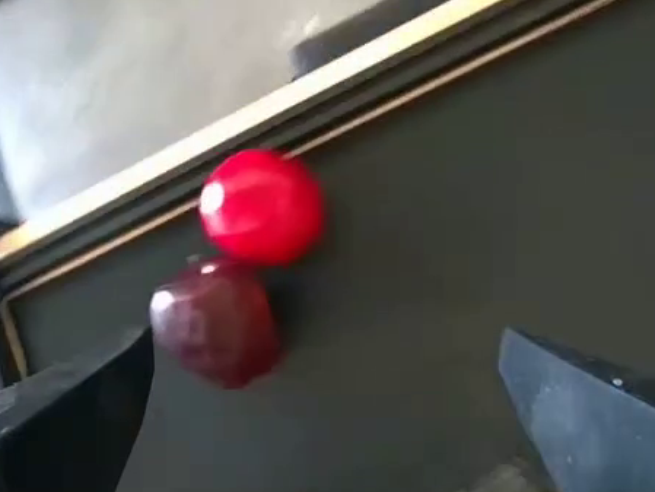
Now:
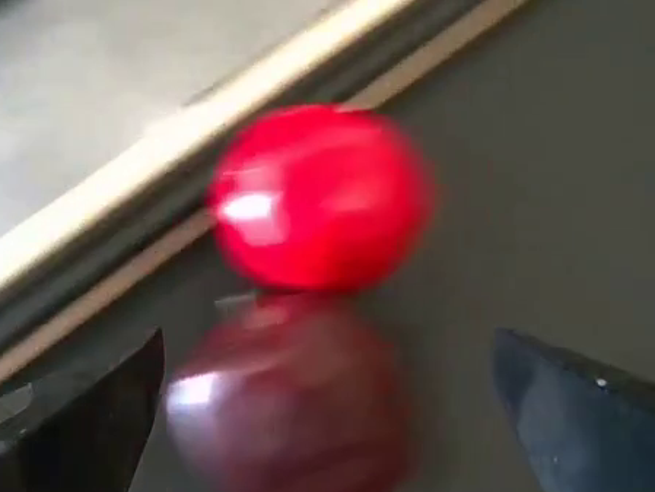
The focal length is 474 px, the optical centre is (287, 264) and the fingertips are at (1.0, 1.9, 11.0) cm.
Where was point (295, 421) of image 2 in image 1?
[211, 328]
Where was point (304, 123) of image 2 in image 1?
[242, 165]
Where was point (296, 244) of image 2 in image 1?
[228, 235]
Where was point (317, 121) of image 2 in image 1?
[247, 166]
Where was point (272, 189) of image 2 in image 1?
[218, 202]
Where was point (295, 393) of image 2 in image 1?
[210, 313]
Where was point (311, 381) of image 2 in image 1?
[212, 309]
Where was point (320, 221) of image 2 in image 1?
[240, 226]
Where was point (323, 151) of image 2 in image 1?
[244, 186]
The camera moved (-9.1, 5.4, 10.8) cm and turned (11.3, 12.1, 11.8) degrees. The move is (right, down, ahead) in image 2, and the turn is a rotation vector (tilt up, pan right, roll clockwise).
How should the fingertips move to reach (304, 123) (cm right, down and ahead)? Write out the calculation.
In image 1: (242, 165)
Lens distortion: small
Without the rotation = (242, 165) rotated by (-11.3, -12.1, -11.8) degrees = (129, 279)
Shift in x = 129 - 304 = -175 px
Pixels from centre = 129 - 287 = -158 px
Depth = (focal length * move right - pixels from centre * move ahead) / shift = (474 * (-9.1) - (-158) * 10.8) / (-175) = (-4313.4 - (-1706.4)) / (-175) = -2607 / (-175) = 14.9 cm
Right of the camera = (x - centre x) * depth / focal length = (304 - 287) * 14.9 / 474 = 0.5 cm
Down from the camera = (y - centre y) * depth / focal length = (123 - 264) * 14.9 / 474 = -4.4 cm
From the fingertips = (right, down, depth) - fingertips = (0.5, -4.4, 14.9) - (1.0, 1.9, 11.0) = (-0.5, -6.3, 3.9) cm
If I closed now, would that point be between the fingertips? no
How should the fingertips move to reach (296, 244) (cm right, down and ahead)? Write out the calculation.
In image 1: (228, 235)
Lens distortion: small
Without the rotation = (228, 235) rotated by (-11.3, -12.1, -11.8) degrees = (126, 354)
Shift in x = 126 - 296 = -170 px
Pixels from centre = 126 - 287 = -161 px
Depth = (focal length * move right - pixels from centre * move ahead) / shift = (474 * (-9.1) - (-161) * 10.8) / (-170) = (-4313.4 - (-1738.8)) / (-170) = -2574.6 / (-170) = 15.1 cm
Right of the camera = (x - centre x) * depth / focal length = (296 - 287) * 15.1 / 474 = 0.3 cm
Down from the camera = (y - centre y) * depth / focal length = (244 - 264) * 15.1 / 474 = -0.6 cm
From the fingertips = (right, down, depth) - fingertips = (0.3, -0.6, 15.1) - (1.0, 1.9, 11.0) = (-0.7, -2.5, 4.1) cm
If I closed now, would that point be between the fingertips? no
